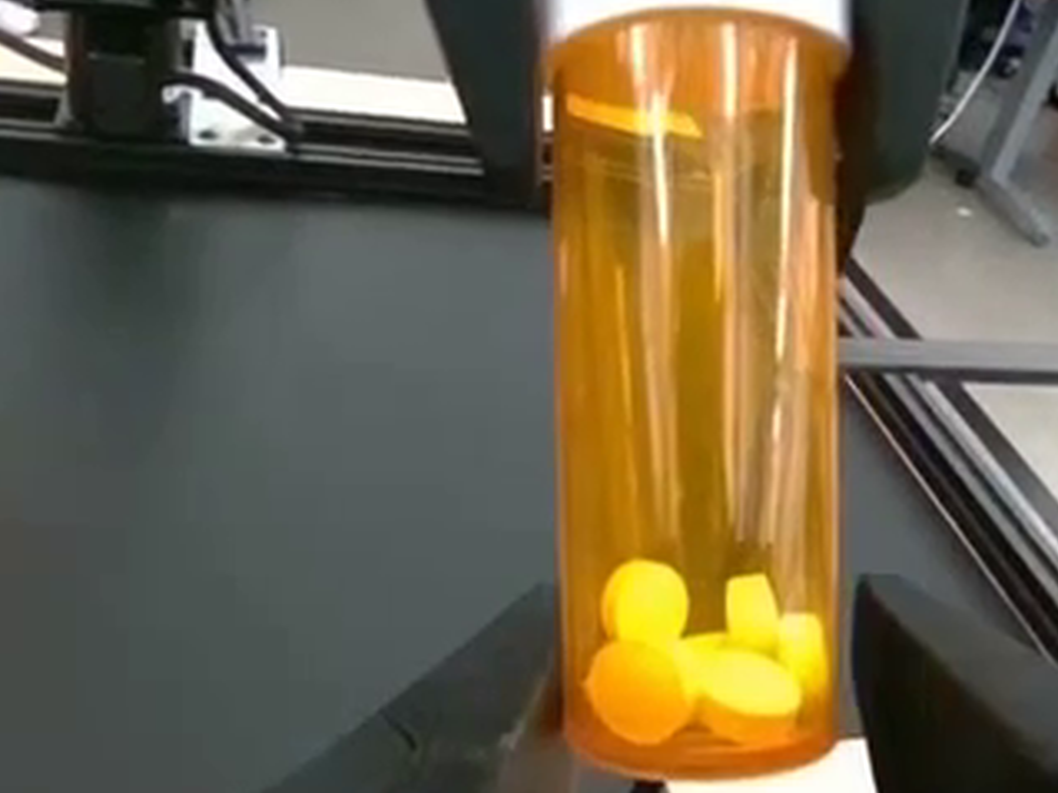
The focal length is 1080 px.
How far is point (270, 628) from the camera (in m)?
0.352
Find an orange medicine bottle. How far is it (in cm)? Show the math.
Location: (691, 1)
Edges: (558, 348), (834, 348)
Size in the image = 834 - 558 = 276 px
Physical size ≈ 2.1 cm
Depth = focal length * physical size / size in the image = 1080 * 2.1 / 276 = 8.2 cm
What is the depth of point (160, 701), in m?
0.322
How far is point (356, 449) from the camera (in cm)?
43.3
